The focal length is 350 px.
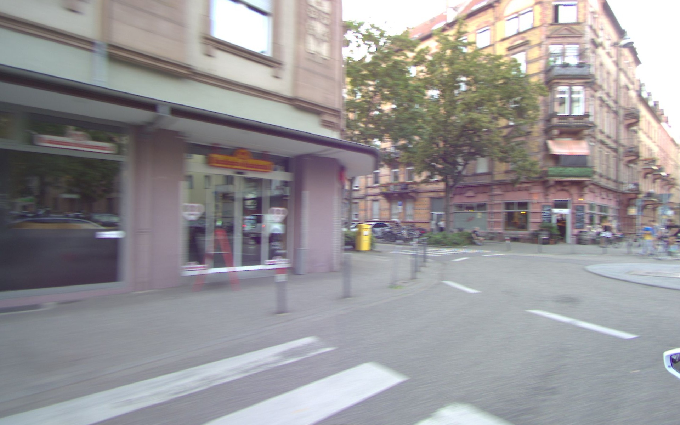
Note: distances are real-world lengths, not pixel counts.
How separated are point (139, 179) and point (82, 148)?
3.09ft

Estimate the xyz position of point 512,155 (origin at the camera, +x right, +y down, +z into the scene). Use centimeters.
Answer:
(1070, -361, 2192)

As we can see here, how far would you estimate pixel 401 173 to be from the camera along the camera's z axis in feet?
116

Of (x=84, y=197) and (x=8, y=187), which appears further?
(x=84, y=197)

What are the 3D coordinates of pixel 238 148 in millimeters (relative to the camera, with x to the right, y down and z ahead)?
(-2459, -1508, 8223)

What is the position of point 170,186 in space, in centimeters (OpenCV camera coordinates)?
(-334, -53, 677)

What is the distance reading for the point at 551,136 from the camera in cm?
2562

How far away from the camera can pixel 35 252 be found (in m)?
5.49

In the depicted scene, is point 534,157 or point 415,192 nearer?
point 534,157

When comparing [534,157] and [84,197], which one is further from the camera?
[534,157]

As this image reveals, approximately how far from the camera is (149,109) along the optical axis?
5740mm

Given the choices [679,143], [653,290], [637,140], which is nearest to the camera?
[653,290]

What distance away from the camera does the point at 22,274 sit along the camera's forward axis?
540 centimetres

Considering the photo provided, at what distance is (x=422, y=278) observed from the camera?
8636mm

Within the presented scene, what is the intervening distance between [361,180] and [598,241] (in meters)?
22.8

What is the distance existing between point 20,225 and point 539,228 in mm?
26482

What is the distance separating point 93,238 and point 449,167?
22633 millimetres

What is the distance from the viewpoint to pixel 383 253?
563 inches

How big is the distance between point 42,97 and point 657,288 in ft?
38.7

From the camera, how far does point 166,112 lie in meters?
5.80

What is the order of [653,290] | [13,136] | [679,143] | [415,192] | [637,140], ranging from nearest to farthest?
1. [13,136]
2. [653,290]
3. [415,192]
4. [637,140]
5. [679,143]

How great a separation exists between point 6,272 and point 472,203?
95.7 ft

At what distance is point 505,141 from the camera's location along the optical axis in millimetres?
22947
